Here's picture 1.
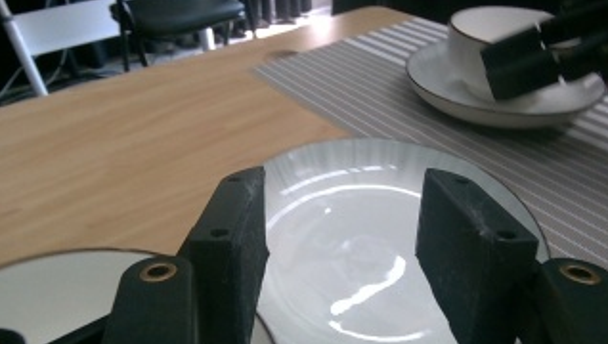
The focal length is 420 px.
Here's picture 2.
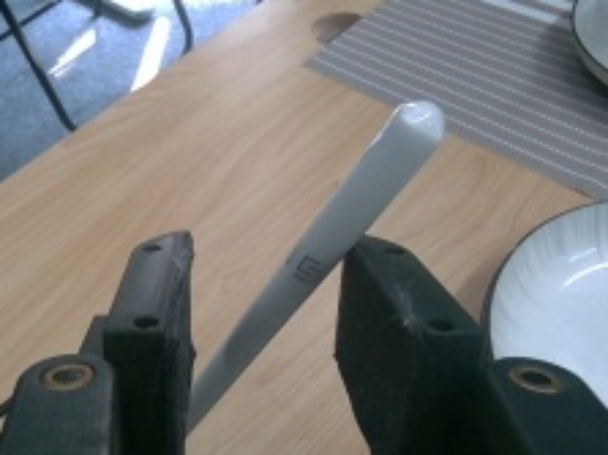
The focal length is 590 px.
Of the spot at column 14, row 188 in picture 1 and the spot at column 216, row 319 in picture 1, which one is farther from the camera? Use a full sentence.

That would be the spot at column 14, row 188 in picture 1.

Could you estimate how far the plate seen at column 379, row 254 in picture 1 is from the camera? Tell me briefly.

I'd say 249 mm.

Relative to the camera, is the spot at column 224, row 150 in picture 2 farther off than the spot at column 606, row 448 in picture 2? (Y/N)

Y

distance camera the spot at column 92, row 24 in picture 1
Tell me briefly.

The depth is 1685 mm.

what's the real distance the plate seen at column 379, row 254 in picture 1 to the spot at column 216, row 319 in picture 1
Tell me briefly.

Somewhere around 188 mm.

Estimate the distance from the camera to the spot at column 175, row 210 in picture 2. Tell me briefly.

Around 388 mm.

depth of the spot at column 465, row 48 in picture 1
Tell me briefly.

It's roughly 368 mm from the lens.

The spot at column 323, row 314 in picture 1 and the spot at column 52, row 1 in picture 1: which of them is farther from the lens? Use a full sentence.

The spot at column 52, row 1 in picture 1 is the more distant one.

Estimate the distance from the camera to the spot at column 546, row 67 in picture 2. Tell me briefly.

It's roughly 468 mm from the lens.

